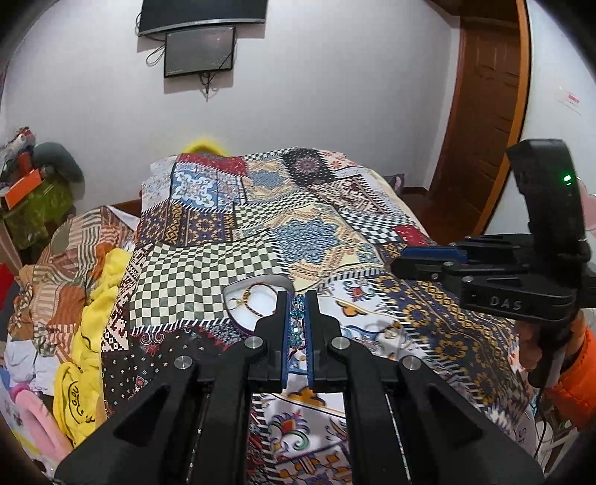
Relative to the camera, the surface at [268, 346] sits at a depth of 80mm.
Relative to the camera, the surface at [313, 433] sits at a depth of 144mm.
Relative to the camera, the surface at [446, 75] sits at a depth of 1368mm.
